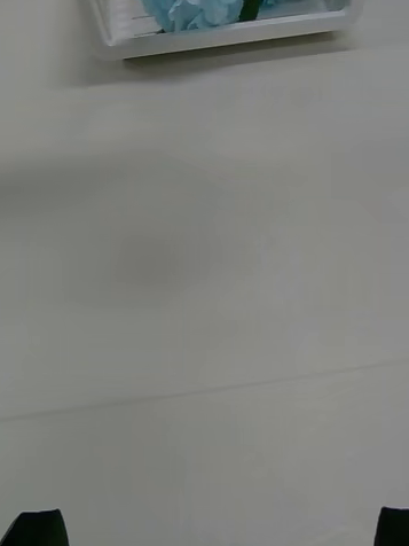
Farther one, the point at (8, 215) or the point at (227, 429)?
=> point at (8, 215)
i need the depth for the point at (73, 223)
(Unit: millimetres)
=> 482
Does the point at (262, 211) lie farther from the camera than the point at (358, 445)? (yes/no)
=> yes
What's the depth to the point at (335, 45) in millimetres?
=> 637
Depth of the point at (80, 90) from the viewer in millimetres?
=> 618
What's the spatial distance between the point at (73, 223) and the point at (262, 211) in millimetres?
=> 200
